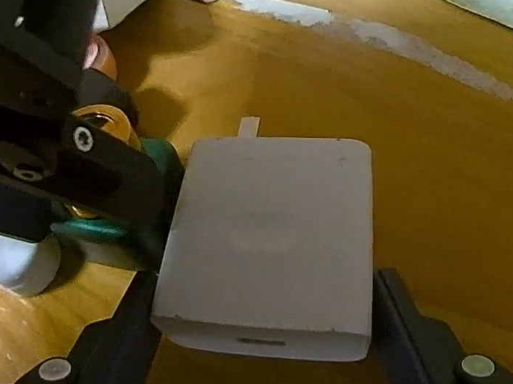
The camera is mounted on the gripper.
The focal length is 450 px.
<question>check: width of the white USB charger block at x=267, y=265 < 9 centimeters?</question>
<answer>Yep</answer>
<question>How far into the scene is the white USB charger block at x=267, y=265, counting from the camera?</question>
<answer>Around 10.5 centimeters.</answer>
